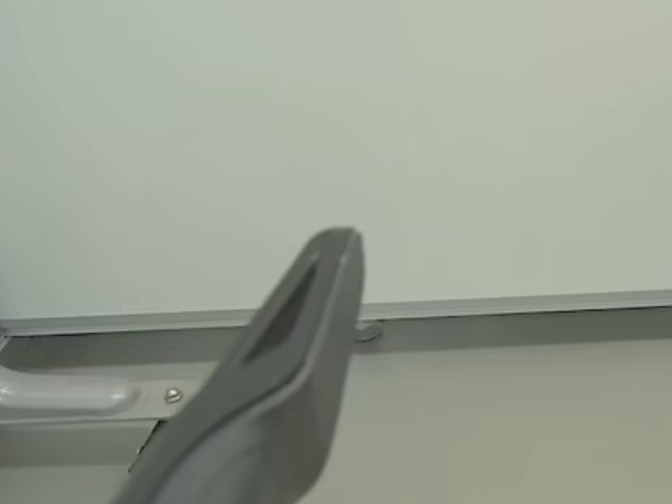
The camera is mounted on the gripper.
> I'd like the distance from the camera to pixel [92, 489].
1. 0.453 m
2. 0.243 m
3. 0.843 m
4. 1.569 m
3.
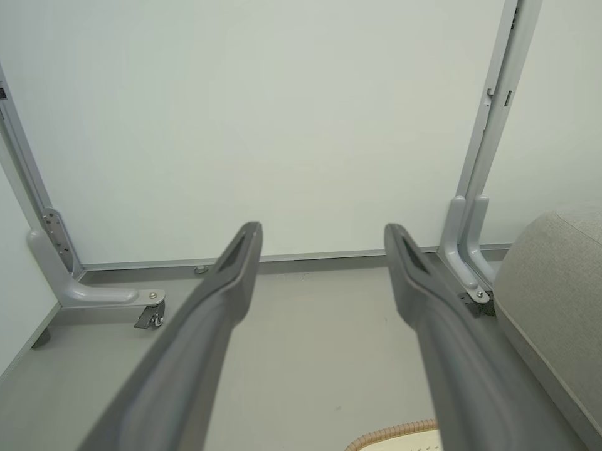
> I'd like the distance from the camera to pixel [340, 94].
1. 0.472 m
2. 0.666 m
2.
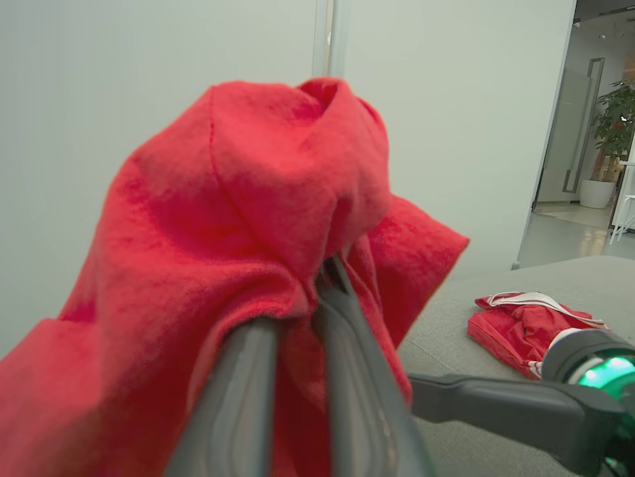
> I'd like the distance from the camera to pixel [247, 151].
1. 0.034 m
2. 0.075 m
2.
